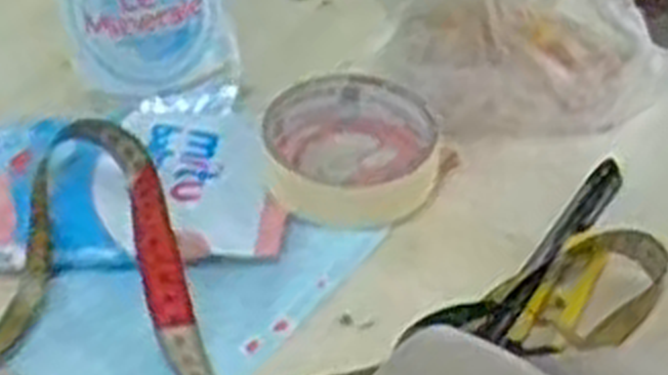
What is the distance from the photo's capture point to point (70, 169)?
611mm

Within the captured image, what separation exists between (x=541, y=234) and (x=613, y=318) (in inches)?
2.89

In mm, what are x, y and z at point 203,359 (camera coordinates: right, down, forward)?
(-52, 70, 524)

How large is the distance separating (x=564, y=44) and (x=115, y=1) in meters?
0.21

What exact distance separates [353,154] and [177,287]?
0.442ft

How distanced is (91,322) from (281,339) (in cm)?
8.1

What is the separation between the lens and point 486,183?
1.989 ft

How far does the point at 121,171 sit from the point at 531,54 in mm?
198

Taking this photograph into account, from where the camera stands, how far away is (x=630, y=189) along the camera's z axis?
579mm

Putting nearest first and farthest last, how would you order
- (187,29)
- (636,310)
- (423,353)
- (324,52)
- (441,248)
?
(423,353) → (636,310) → (441,248) → (187,29) → (324,52)

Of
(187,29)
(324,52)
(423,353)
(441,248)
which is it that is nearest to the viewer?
(423,353)

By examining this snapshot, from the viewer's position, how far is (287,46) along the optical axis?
761mm

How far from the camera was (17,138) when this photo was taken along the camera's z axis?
2.090 ft

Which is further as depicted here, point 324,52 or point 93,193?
point 324,52

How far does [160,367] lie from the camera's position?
0.52 m

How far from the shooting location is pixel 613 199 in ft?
1.87

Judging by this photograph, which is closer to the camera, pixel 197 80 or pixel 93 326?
pixel 93 326

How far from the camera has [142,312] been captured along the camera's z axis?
0.54 m

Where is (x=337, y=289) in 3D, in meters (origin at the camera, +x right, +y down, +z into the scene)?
(0.001, 0.044, 0.551)

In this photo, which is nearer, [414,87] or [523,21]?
[523,21]

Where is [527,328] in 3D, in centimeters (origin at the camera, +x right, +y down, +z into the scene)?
(7.8, 5.7, 51.1)

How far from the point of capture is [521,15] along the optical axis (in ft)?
1.94

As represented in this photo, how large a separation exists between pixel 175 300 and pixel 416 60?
0.18 metres
